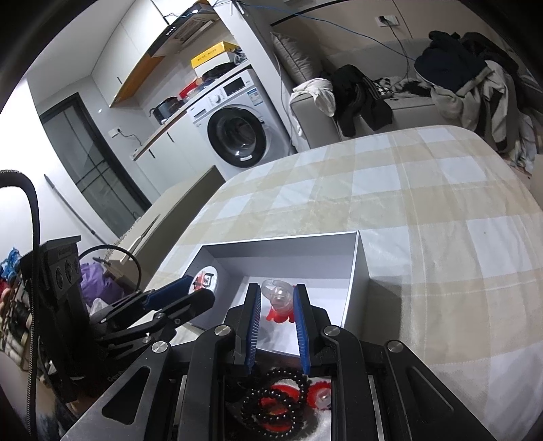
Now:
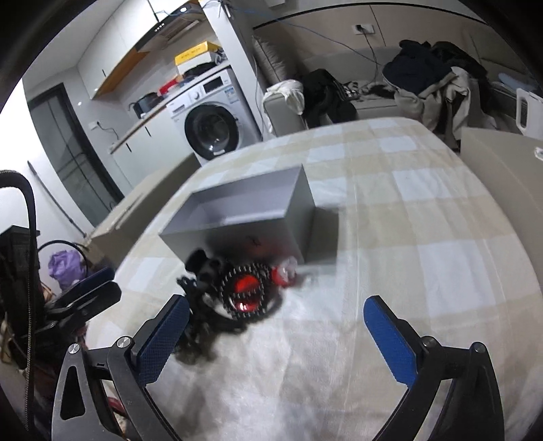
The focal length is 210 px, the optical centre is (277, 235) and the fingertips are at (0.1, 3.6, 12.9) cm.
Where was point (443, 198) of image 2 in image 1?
[524, 273]
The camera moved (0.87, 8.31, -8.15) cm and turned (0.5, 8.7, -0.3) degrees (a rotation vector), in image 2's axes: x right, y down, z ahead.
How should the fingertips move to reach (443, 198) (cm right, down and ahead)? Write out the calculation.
Match in image 1: (524, 273)
Lens distortion: too large to triangulate
Depth by eye ≈ 19.9 cm
Right of the camera ≈ 20.8 cm
Down from the camera ≈ -4.6 cm
Offset = (right, down, depth) - fingertips = (20.8, -4.6, 19.9) - (0.1, 3.6, 12.9) = (20.7, -8.2, 7.0) cm
Between the fingers? no
